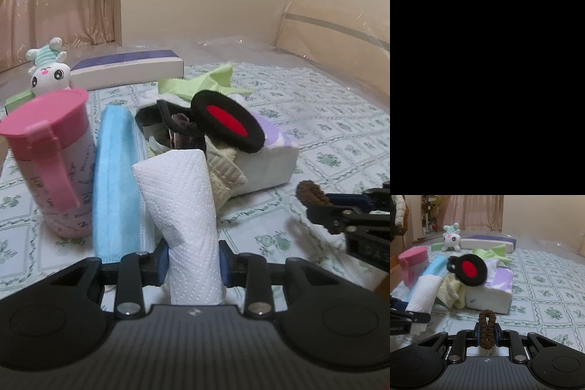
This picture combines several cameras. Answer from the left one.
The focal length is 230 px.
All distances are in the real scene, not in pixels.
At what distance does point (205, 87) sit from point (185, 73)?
0.417 m

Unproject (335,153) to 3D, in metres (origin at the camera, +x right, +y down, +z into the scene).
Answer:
(0.265, -0.078, 0.355)

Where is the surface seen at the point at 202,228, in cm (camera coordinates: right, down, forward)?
(0.4, 1.9, 13.0)

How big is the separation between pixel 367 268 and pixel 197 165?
0.229m

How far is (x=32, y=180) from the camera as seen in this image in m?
0.159

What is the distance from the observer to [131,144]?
217mm

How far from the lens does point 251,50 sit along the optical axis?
42.80 inches

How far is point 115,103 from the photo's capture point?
46.2cm

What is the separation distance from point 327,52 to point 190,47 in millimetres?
945

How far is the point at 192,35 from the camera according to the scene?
1246 millimetres

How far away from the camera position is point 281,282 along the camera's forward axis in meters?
0.090

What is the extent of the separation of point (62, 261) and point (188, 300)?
0.507 feet

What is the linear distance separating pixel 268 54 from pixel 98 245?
134.6 cm

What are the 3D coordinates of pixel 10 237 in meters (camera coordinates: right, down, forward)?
(-0.226, 0.054, 0.201)

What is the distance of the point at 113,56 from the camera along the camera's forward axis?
0.635 m

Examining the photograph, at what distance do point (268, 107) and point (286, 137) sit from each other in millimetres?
266

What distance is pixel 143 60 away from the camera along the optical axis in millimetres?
555

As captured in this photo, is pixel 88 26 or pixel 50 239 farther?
pixel 88 26

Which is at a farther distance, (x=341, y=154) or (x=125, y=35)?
(x=125, y=35)

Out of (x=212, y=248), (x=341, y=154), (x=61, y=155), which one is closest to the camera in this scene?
(x=212, y=248)

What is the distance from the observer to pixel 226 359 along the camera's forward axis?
0.040m

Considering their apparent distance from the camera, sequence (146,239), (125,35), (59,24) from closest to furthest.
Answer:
(146,239) < (125,35) < (59,24)

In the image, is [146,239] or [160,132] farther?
[160,132]
